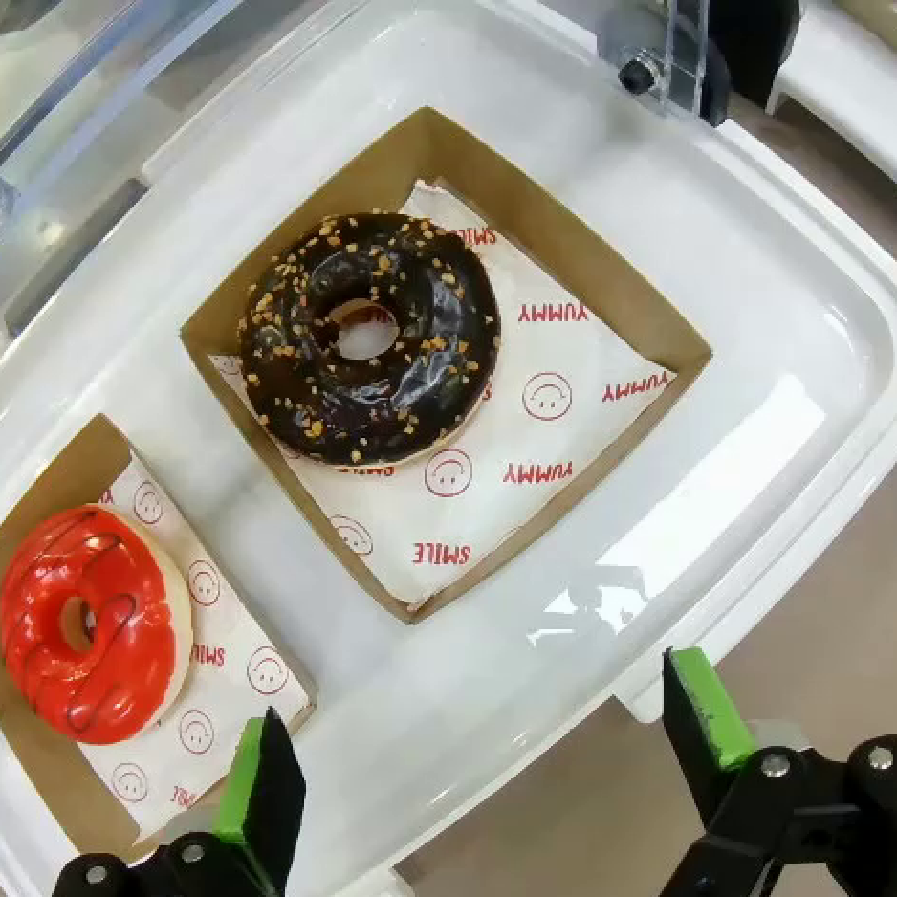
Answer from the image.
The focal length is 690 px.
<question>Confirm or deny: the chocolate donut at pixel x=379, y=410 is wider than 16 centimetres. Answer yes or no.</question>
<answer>no</answer>
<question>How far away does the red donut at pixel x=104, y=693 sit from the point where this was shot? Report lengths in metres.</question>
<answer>about 0.234 metres</answer>
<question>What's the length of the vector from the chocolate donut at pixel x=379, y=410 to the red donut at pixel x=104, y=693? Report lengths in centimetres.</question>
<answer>about 14.7 centimetres</answer>
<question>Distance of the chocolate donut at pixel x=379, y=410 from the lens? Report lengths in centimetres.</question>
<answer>about 22.4 centimetres</answer>
